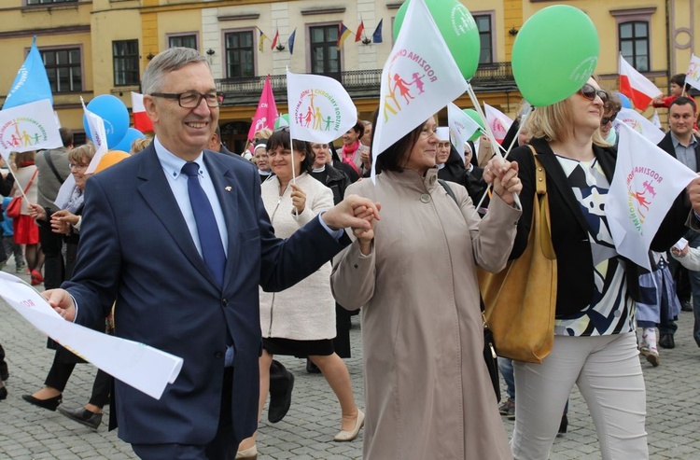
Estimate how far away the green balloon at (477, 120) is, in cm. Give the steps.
Edges: (469, 108), (472, 141)
Physical size: about 38.3 cm
Size in pixels = sqrt((472 - 469)^2 + (141 - 108)^2) = 33 px
Focal length: about 900 px
Distance = focal length * physical size / size in pixels = 900 * 38.3 / 33 = 1044.5 cm
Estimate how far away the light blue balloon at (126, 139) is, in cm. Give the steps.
Edges: (113, 149), (135, 128)
Physical size: about 31.5 cm
Size in pixels = sqrt((135 - 113)^2 + (149 - 128)^2) = 30 px
Distance = focal length * physical size / size in pixels = 900 * 31.5 / 30 = 945.0 cm
